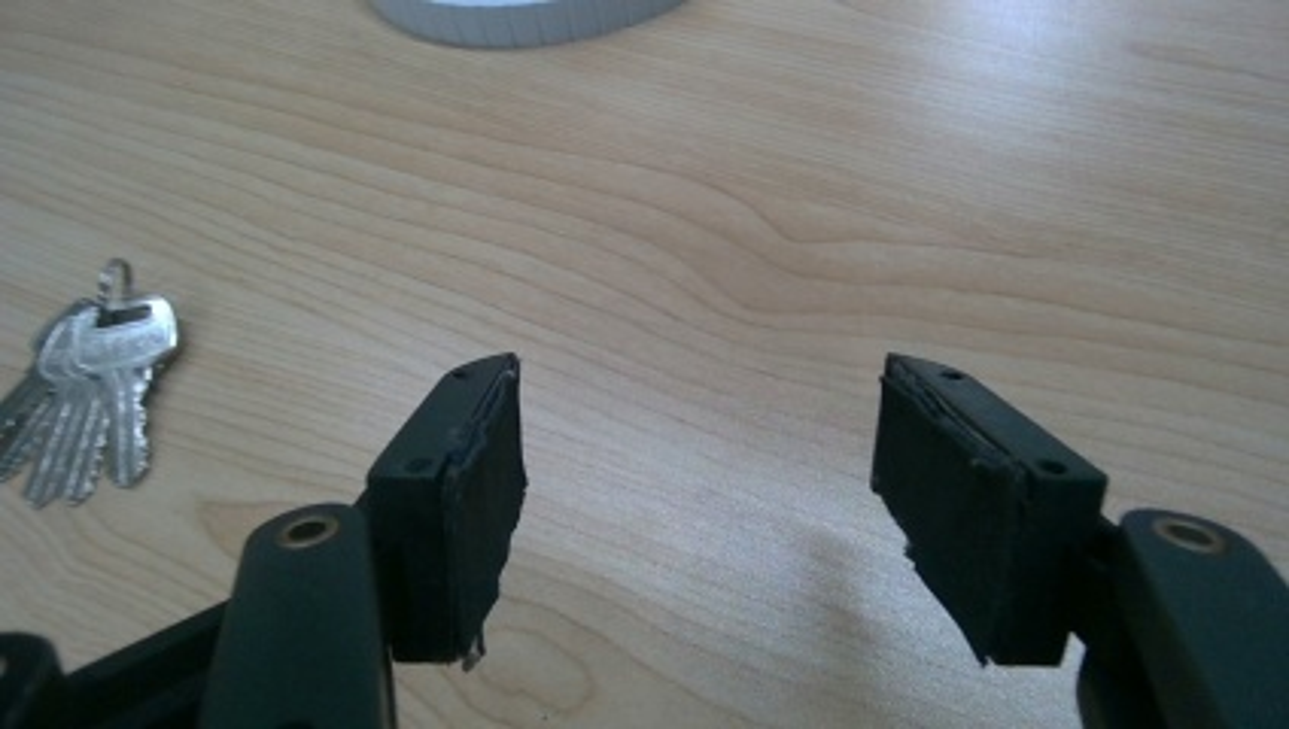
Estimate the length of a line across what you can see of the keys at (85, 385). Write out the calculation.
Physical size: about 6.4 cm
Endpoints: (59, 495), (117, 259)
Apparent size = sqrt((117 - 59)^2 + (495 - 259)^2) = 243 px
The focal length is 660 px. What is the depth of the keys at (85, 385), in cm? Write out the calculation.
Depth = focal length * physical size / apparent size = 660 * 6.4 / 243 = 17.4 cm
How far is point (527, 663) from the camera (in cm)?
13.0
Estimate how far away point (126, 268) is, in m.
0.186
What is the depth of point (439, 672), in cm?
13.1
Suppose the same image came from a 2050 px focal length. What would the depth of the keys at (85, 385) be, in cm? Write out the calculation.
Depth = focal length * physical size / apparent size = 2050 * 6.4 / 243 = 54.0 cm
